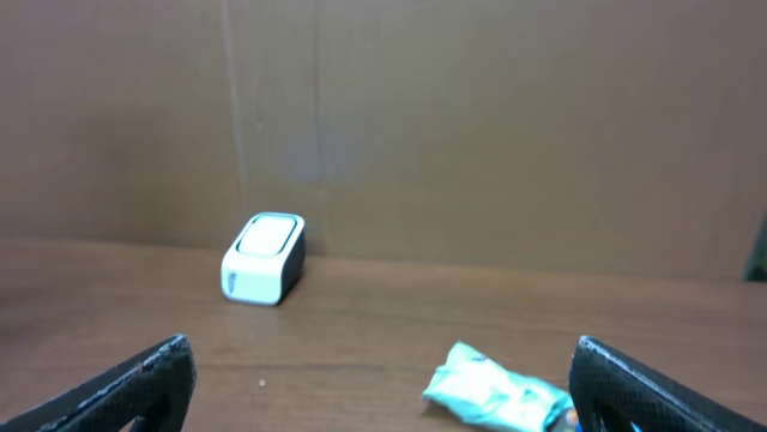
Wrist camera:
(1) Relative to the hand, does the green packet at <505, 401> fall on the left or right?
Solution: right
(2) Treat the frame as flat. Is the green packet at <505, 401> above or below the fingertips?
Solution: below
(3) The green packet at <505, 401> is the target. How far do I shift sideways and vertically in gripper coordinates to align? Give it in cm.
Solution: right: 10 cm, down: 21 cm
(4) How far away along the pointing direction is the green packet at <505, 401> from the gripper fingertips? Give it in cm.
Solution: approx. 16 cm
